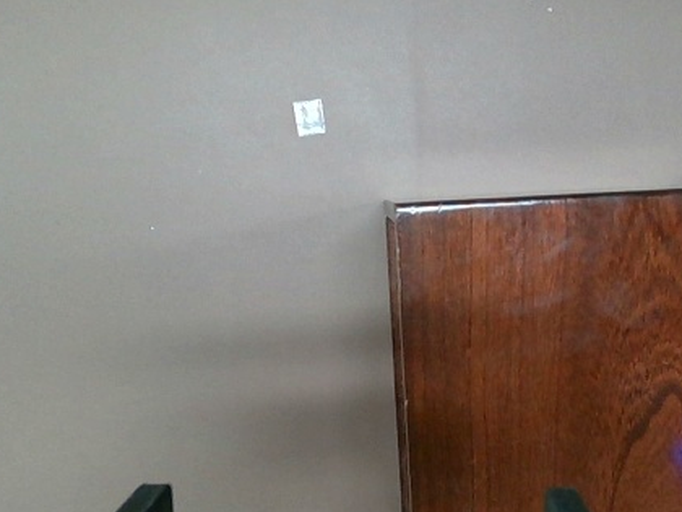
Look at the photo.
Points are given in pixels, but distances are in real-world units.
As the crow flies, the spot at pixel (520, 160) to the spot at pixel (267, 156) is 222 mm.
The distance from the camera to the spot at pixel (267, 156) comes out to 553 mm.
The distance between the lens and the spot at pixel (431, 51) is 541 mm.
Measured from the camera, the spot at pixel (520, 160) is 547 mm away.
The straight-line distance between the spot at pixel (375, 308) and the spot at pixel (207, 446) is 197 mm.
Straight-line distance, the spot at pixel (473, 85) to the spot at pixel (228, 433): 378 mm.
